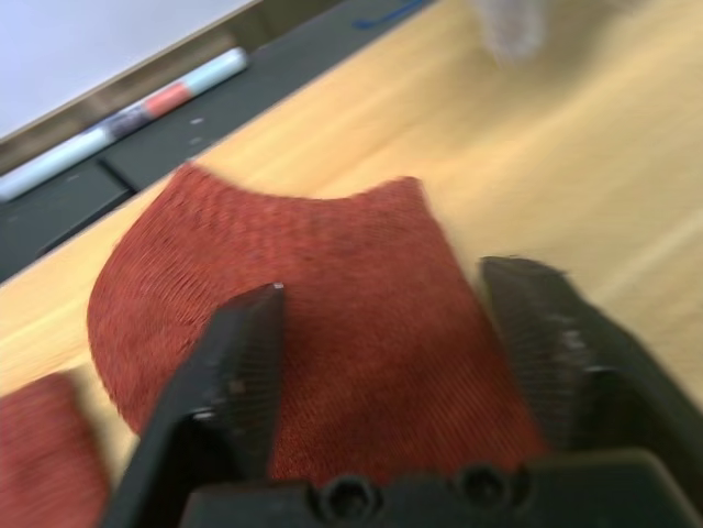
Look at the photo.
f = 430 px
[INFO] foreground pick, point [400, 128] vs the rust-red sock near [319, 297]: the rust-red sock near [319, 297]
[INFO] less depth (point [600, 64] vs point [499, 347]): point [499, 347]
[INFO] viewer distance to point [210, 292]: 114 mm
[INFO] point [292, 204] camera distance: 125 mm
[INFO] camera range to point [483, 295]: 100 mm
[INFO] point [357, 286] distance to camera: 109 mm
[INFO] 3D distance between the rust-red sock near [319, 297] and point [499, 347]: 44 mm
